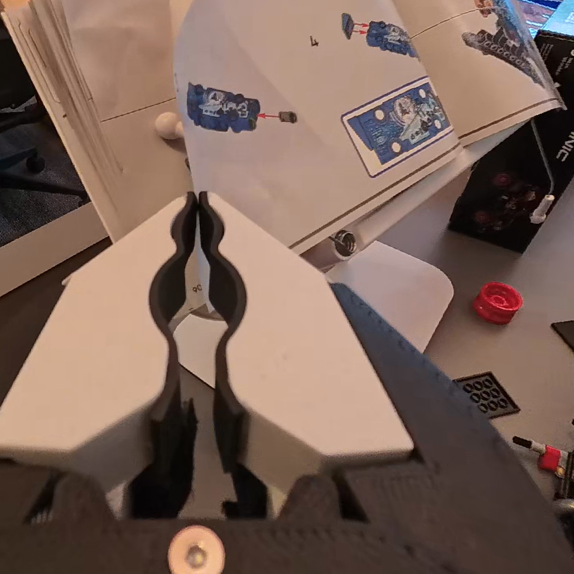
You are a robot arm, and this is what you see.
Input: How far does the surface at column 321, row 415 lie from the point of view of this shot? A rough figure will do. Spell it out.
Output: Seven centimetres
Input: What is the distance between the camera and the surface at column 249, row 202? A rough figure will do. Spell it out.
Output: Sixteen centimetres
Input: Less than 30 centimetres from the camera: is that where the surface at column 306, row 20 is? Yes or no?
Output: Yes
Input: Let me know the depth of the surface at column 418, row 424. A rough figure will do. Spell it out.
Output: Seven centimetres
